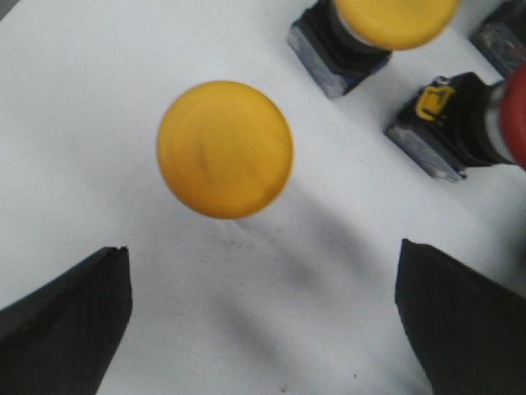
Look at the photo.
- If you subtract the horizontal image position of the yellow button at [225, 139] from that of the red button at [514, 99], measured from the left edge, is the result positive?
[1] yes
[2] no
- 1
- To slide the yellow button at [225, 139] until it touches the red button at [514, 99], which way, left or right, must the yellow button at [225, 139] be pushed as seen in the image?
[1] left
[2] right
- 2
